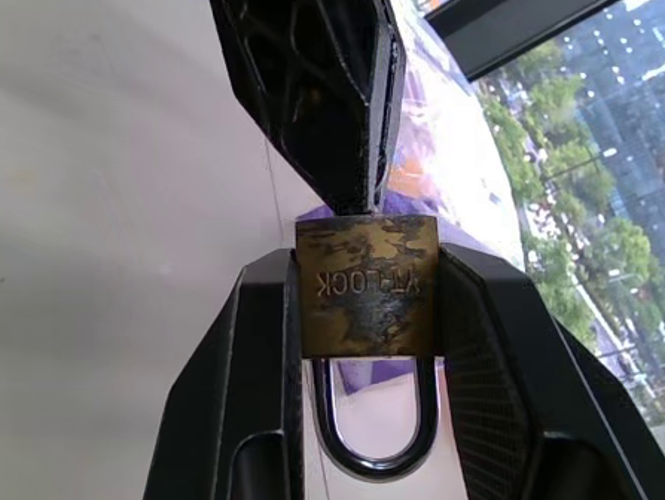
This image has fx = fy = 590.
### Tell me the distance between the spot at pixel (x=304, y=143) and the spot at pixel (x=185, y=447). Report lengths in mm. Roughly is fine.
Somewhere around 54 millimetres.

### What's the spatial distance between the spot at pixel (x=286, y=79) and the spot at pixel (x=48, y=159), in mm? Roughly is fine.
About 177 millimetres apart.

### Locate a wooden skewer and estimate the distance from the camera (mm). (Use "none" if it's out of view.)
none

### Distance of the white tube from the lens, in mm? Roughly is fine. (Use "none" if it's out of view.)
none

### Give a pixel on a brass padlock, and its distance along the optical axis in mm. (Use "none" if it's out of view.)
(x=366, y=287), 95 millimetres

